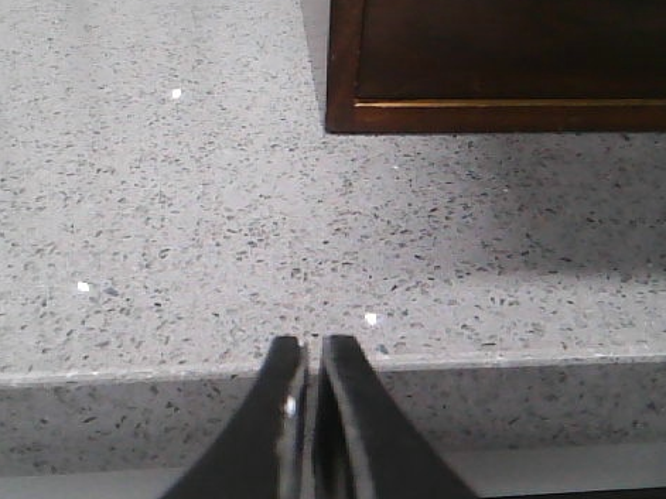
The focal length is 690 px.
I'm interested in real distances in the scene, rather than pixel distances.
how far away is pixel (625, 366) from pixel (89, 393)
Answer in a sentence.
Between pixel (89, 393) and pixel (625, 366), the distance is 14.3 cm.

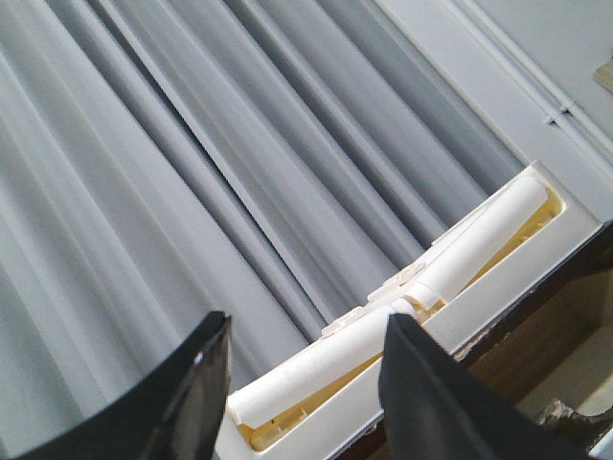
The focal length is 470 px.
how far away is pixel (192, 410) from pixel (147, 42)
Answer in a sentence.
Between pixel (147, 42) and pixel (192, 410), the distance is 106.0 cm.

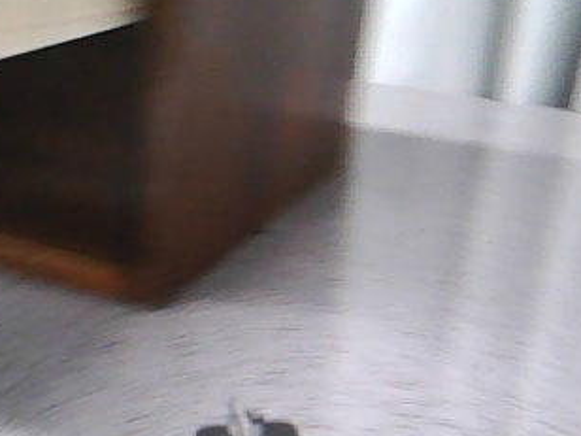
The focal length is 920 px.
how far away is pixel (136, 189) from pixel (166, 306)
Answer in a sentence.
Between pixel (166, 306) and pixel (136, 189), the distance is 5.3 cm.

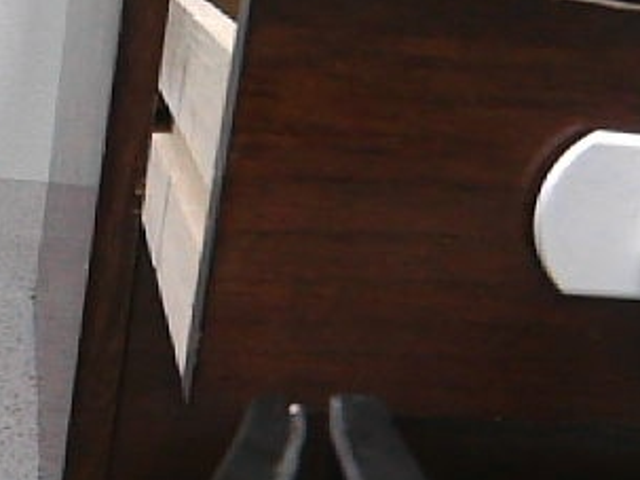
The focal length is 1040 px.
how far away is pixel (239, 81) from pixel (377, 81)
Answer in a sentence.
Between pixel (377, 81) and pixel (239, 81), the distance is 2.3 cm.

